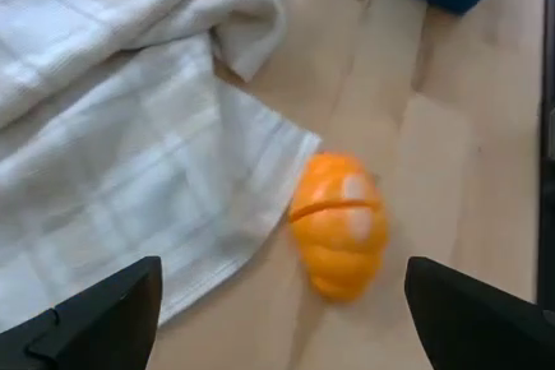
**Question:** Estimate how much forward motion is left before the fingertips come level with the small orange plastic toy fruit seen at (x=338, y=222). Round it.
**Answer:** 0.07 m

